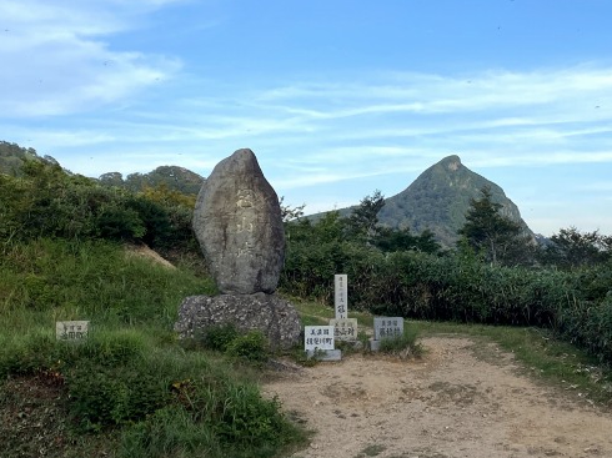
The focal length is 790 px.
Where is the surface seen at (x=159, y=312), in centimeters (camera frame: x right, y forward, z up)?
(-276, 1482, -158)

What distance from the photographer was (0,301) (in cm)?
1416

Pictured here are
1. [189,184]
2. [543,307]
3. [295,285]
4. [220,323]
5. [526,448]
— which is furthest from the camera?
[189,184]

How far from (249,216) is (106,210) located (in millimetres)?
5557

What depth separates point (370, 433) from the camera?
374 inches

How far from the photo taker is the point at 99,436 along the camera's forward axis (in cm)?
892

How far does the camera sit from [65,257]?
16.4 m

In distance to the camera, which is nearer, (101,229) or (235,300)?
(235,300)

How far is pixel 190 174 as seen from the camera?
6171 centimetres

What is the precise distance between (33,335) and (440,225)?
2154 inches

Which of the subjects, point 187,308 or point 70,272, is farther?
point 70,272

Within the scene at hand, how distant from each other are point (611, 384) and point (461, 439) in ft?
9.63

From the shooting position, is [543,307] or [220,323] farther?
[543,307]

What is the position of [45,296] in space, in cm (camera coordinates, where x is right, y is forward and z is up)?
(-484, 1468, -126)

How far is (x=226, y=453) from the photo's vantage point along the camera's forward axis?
8.64 metres

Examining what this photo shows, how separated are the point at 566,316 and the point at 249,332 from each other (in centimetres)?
531

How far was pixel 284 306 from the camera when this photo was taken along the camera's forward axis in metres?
13.5

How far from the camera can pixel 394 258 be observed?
19017 mm

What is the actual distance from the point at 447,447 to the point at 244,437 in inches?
91.6

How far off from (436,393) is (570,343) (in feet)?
11.2

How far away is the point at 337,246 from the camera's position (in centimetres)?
2046

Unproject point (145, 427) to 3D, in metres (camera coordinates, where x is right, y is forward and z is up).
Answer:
(-1.78, 8.70, -2.21)

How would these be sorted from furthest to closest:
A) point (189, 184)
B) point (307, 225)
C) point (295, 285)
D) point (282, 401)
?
point (189, 184) > point (307, 225) > point (295, 285) > point (282, 401)
